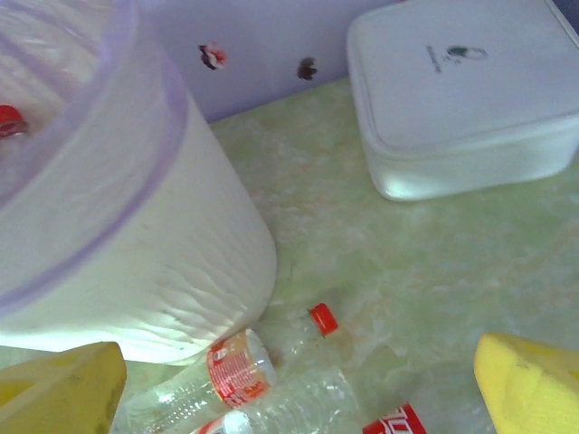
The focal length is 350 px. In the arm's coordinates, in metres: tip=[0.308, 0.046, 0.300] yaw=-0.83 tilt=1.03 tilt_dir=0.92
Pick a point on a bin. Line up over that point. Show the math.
Bin: at (118, 227)
Going straight down, the gripper lands at: (384, 412)
Error right in the image ≈ -0.112 m
Error up in the image ≈ 0.081 m
Image right, in the arm's axes = (cos(yaw), sin(yaw)) = (cos(-0.83), sin(-0.83)) = (0.675, -0.738)
Image up, in the arm's axes = (-sin(yaw), cos(yaw)) = (0.738, 0.675)
Move = error right · image right + error up · image up = -0.112 · (0.675, -0.738) + 0.081 · (0.738, 0.675) = (-0.016, 0.137) m
New position = tip + move = (0.308, 0.046) + (-0.016, 0.137) = (0.292, 0.183) m
Distance to move = √((-0.016)² + 0.137²) = 0.138 m
Lined up already (within 0.02 m)? 0.138 ≥ 0.02, so no
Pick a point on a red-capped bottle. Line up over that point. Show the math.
Red-capped bottle: at (236, 371)
Going straight down, the gripper lands at: (384, 412)
Error right in the image ≈ -0.127 m
Error up in the image ≈ 0.036 m
Image right, in the arm's axes = (cos(yaw), sin(yaw)) = (cos(-0.83), sin(-0.83)) = (0.675, -0.738)
Image up, in the arm's axes = (-sin(yaw), cos(yaw)) = (0.738, 0.675)
Move = error right · image right + error up · image up = -0.127 · (0.675, -0.738) + 0.036 · (0.738, 0.675) = (-0.059, 0.118) m
New position = tip + move = (0.308, 0.046) + (-0.059, 0.118) = (0.249, 0.164) m
Distance to move = √((-0.059)² + 0.118²) = 0.132 m
Lined up already (within 0.02 m)? 0.132 ≥ 0.02, so no
